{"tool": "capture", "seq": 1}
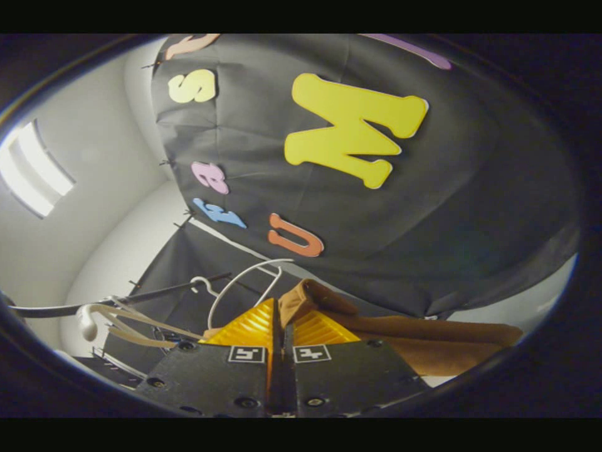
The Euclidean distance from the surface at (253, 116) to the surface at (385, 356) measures twenty-three inches.
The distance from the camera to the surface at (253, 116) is seventeen inches.
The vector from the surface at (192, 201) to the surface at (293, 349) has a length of forty-one inches.
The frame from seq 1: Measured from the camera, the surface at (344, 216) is twenty-five inches away.
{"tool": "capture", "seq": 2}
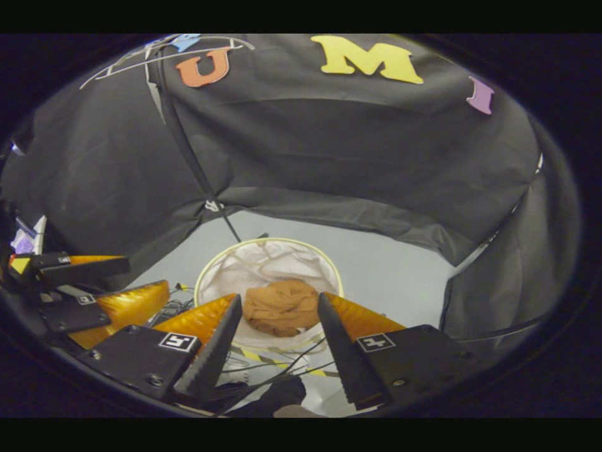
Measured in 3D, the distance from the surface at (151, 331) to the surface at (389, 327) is six inches.
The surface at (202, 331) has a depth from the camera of three inches.
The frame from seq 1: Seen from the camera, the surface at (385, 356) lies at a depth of two inches.
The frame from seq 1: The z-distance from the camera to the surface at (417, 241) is twenty-two inches.
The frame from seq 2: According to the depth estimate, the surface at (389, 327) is four inches from the camera.
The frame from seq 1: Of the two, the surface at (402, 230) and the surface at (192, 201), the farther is the surface at (192, 201).
